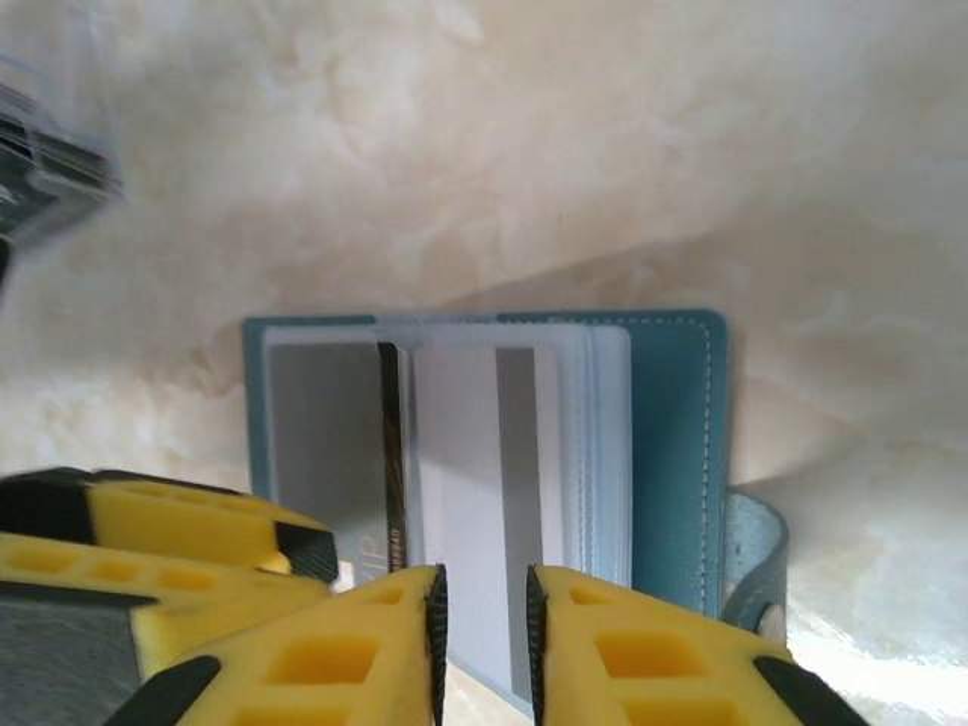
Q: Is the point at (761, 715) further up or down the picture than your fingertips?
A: In the picture, the point at (761, 715) appears further down.
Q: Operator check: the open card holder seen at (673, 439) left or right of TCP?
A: From what I can see, right.
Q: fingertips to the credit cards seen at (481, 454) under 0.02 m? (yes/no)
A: no
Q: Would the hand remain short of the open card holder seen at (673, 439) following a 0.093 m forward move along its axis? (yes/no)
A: no
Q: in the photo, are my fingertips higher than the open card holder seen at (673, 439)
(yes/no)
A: No.
